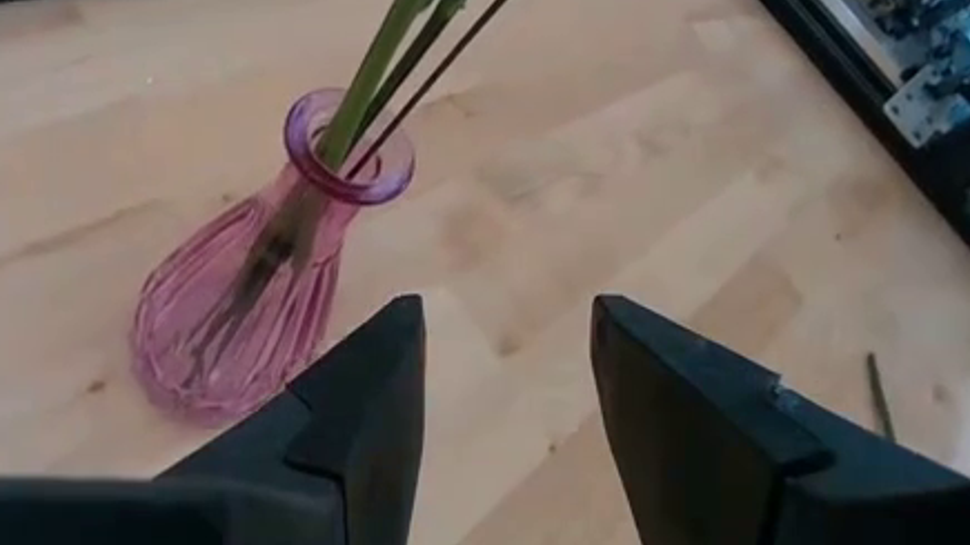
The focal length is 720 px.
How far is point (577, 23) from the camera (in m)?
0.53
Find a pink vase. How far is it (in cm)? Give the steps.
Pixel: (236, 296)
Endpoints: (218, 218), (329, 311)
Size in pixels = sqrt((329 - 218)^2 + (311 - 218)^2) = 145 px
True size: about 4.7 cm
Depth = focal length * true size / size in pixels = 720 * 4.7 / 145 = 23.3 cm
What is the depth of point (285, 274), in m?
0.21
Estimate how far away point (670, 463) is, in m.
0.08
